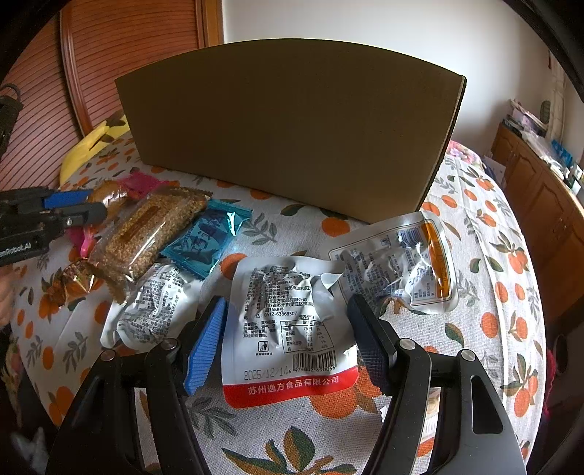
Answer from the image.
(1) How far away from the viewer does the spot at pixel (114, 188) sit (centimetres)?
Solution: 15.6 centimetres
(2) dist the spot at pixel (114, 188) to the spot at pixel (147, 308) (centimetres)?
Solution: 12.9 centimetres
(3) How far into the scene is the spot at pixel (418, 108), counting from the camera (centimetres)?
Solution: 8.6 centimetres
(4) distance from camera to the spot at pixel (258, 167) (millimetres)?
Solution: 167 millimetres
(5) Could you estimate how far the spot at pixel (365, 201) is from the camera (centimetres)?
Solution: 14.8 centimetres
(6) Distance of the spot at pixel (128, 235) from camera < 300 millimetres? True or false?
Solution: true
